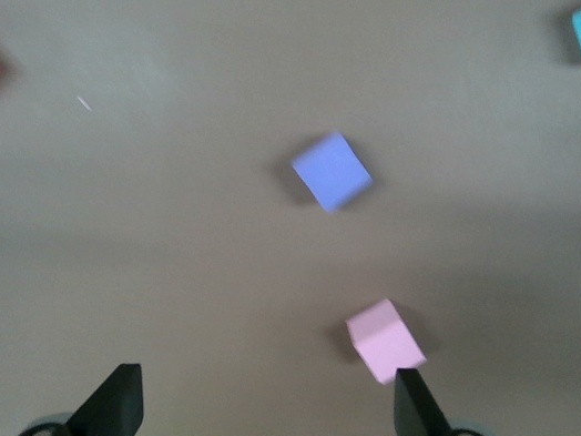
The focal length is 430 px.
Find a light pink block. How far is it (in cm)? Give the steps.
Location: (385, 344)
Edge pixels: (360, 356), (407, 328)
Size in the image = √((407 − 360)² + (356 − 328)²) = 55 px
Actual size ≈ 6.2 cm
Depth = focal length × actual size ÷ size in the image = 430 × 6.2 ÷ 55 = 48.5 cm
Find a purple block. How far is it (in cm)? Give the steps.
Location: (330, 169)
Edge pixels: (314, 146), (351, 199)
Size in the image = √((351 − 314)² + (199 − 146)²) = 65 px
Actual size ≈ 6.8 cm
Depth = focal length × actual size ÷ size in the image = 430 × 6.8 ÷ 65 = 45.0 cm
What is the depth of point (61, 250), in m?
0.520
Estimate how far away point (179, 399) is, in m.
0.569
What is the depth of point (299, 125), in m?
0.495
